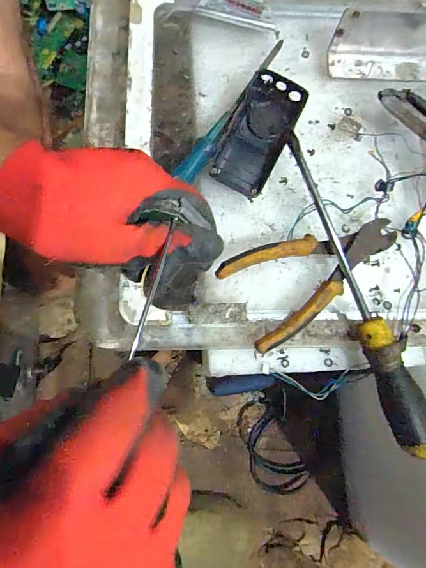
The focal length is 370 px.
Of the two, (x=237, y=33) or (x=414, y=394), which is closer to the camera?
(x=414, y=394)

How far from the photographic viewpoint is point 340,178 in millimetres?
368

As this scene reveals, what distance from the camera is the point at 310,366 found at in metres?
0.350

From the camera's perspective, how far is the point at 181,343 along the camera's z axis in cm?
34.1

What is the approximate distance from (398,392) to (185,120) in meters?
0.322

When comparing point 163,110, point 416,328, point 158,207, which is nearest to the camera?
point 158,207

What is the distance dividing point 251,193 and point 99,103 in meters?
0.180

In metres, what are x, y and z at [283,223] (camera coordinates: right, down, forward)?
(0.069, -0.059, 0.357)

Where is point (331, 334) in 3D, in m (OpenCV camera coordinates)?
(0.109, 0.047, 0.337)

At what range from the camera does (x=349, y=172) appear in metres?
0.369

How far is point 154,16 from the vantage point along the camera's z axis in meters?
0.395

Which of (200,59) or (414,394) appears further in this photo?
(200,59)

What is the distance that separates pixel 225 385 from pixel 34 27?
2.419ft

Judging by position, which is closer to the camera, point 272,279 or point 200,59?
point 272,279

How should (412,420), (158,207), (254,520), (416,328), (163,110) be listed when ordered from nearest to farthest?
(158,207)
(412,420)
(416,328)
(163,110)
(254,520)

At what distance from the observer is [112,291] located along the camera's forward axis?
339 mm

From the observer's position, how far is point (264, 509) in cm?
56.3

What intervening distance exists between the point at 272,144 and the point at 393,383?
247 millimetres

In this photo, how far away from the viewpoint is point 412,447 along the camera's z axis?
0.998 ft

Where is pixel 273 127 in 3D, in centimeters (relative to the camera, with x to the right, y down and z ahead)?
(6.1, -15.7, 36.8)

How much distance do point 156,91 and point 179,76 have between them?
0.094ft

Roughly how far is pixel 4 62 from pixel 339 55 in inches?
12.73

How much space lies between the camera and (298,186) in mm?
362
